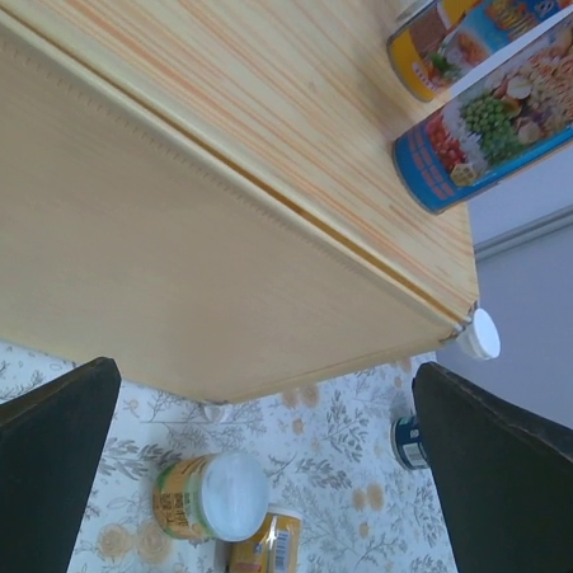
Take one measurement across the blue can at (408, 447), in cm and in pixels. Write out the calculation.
True size ≈ 7.9 cm
Edges: (401, 418), (414, 469)
Size in the image = √((414 − 401)² + (469 − 418)²) = 53 px
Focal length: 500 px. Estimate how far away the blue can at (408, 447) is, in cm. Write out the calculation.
Distance from the camera = focal length × true size / size in the image = 500 × 7.9 / 53 = 74.5 cm
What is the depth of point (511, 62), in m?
0.28
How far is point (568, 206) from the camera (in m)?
0.91
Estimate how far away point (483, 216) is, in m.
0.94
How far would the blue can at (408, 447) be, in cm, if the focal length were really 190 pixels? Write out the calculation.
Distance from the camera = focal length × true size / size in the image = 190 × 7.9 / 53 = 28.3 cm
